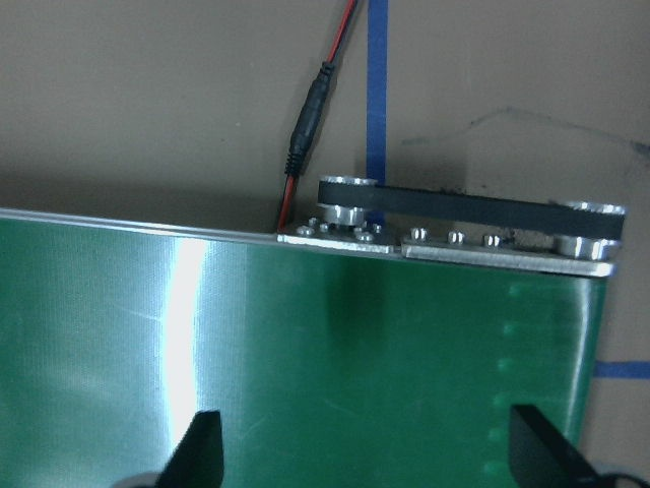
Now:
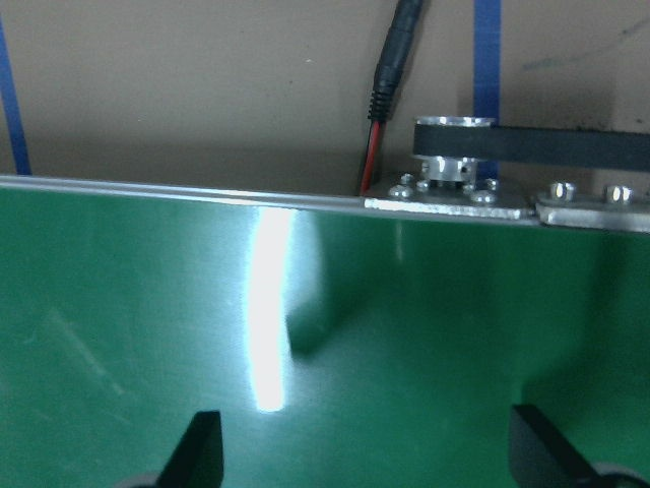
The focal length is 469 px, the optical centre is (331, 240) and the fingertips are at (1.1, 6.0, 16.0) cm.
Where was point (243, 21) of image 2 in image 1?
[184, 89]
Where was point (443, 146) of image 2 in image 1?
[340, 198]
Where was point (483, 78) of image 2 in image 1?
[374, 148]
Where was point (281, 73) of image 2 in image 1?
[215, 132]
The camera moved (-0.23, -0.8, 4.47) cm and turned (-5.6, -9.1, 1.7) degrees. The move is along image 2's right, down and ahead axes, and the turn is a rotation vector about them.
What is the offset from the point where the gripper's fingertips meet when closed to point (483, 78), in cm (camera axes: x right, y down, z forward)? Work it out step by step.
In image 1: (374, 148)
Lens distortion: small
With the camera's turn undone = (374, 148) rotated by (5.6, 9.1, -1.7) degrees = (449, 93)
Shift in x = 449 - 483 = -34 px
Pixels from centre = 449 - 331 = 118 px
Depth = (focal length * move right - pixels from centre * move ahead) / shift = (469 * (-0.23) - 118 * 4.47) / (-34) = (-107.87 - 527.46) / (-34) = -635.33 / (-34) = 18.7 cm
Right of the camera = (x - centre x) * depth / focal length = (483 - 331) * 18.7 / 469 = 6.1 cm
Down from the camera = (y - centre y) * depth / focal length = (78 - 240) * 18.7 / 469 = -6.5 cm
From the fingertips = (right, down, depth) - fingertips = (6.1, -6.5, 18.7) - (1.1, 6.0, 16.0) = (5.0, -12.5, 2.7) cm
Between the fingers? no
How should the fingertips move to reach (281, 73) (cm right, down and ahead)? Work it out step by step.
In image 1: (215, 132)
Lens distortion: small
With the camera's turn undone = (215, 132) rotated by (5.6, 9.1, -1.7) degrees = (286, 88)
Shift in y = 88 - 73 = 15 px
Pixels from centre = 88 - 240 = -152 px
Depth = (focal length * move down - pixels from centre * move ahead) / shift = (469 * (-0.8) - (-152) * 4.47) / 15 = (-375.2 - (-679.44)) / 15 = 304.24 / 15 = 20.3 cm
Right of the camera = (x - centre x) * depth / focal length = (281 - 331) * 20.3 / 469 = -2.2 cm
Down from the camera = (y - centre y) * depth / focal length = (73 - 240) * 20.3 / 469 = -7.2 cm
From the fingertips = (right, down, depth) - fingertips = (-2.2, -7.2, 20.3) - (1.1, 6.0, 16.0) = (-3.3, -13.2, 4.3) cm
Between the fingers? no
